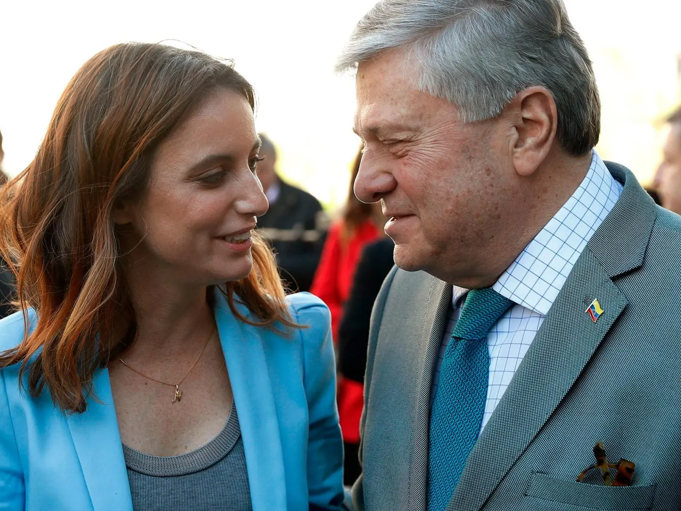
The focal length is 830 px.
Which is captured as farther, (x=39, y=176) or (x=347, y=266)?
(x=347, y=266)

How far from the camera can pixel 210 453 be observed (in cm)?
216

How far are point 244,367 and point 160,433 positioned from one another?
284mm

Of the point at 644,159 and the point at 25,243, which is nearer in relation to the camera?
the point at 25,243

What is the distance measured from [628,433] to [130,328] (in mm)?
1297

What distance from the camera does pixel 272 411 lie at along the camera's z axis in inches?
87.5

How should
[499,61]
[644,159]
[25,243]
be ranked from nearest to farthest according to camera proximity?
1. [499,61]
2. [25,243]
3. [644,159]

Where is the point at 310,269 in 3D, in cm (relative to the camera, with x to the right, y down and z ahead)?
(-24, 11, 660)

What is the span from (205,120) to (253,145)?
0.54 ft

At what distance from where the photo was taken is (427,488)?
1947 millimetres

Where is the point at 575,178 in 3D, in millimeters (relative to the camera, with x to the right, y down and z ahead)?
(544, -178, 1948)

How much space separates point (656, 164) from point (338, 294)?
2234 mm

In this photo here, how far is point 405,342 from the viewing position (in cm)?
223

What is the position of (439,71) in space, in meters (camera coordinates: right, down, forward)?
(0.22, -0.41, 1.89)

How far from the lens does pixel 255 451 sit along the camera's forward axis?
2154mm

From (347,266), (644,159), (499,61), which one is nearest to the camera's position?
(499,61)

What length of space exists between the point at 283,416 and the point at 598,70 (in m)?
1.30

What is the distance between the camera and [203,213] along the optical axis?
210 cm

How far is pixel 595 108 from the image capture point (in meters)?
2.02

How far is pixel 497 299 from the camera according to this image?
6.44 ft

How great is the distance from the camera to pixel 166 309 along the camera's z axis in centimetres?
229

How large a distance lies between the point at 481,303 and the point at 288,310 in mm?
684

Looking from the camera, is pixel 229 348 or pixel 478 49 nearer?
pixel 478 49
